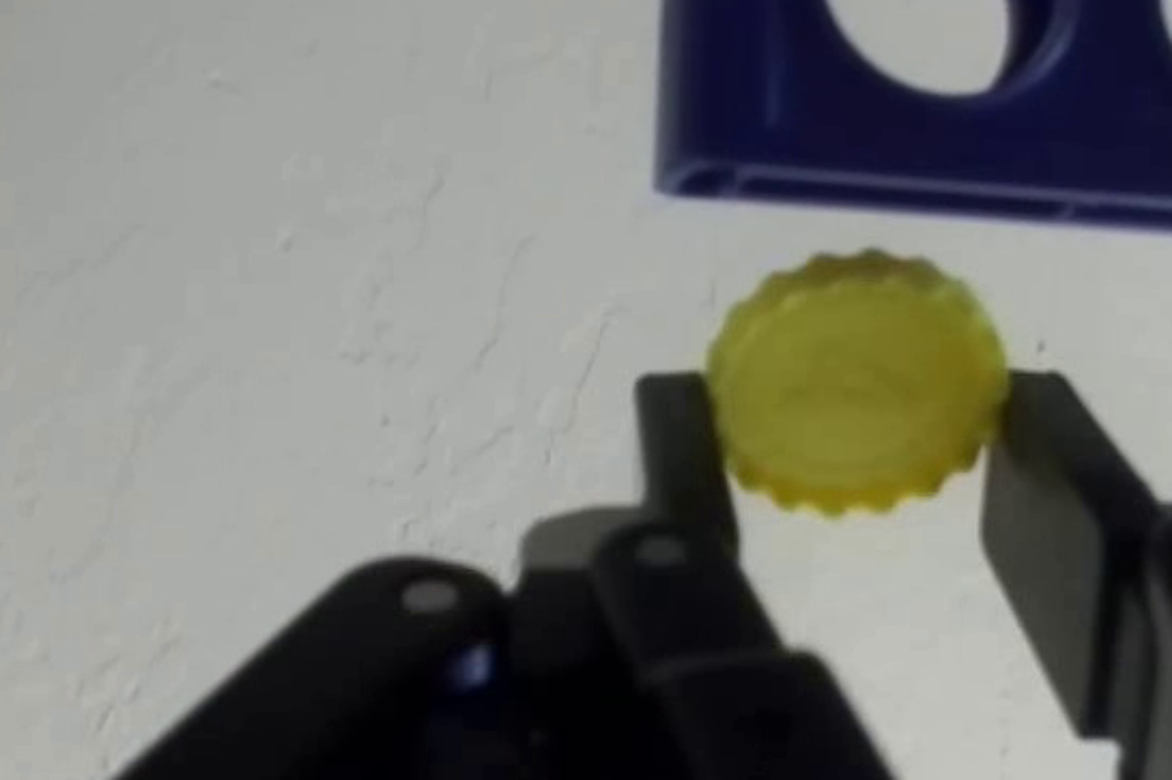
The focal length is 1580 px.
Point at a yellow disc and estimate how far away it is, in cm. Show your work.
Position in the image: (856, 355)
Endpoints: (845, 256), (868, 508)
Size in the image = sqrt((868 - 845)^2 + (508 - 256)^2) = 253 px
True size ≈ 2.8 cm
Depth = focal length * true size / size in the image = 1580 * 2.8 / 253 = 17.5 cm
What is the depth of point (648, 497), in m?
0.142
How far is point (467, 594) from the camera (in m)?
0.117
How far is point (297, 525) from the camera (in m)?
0.286
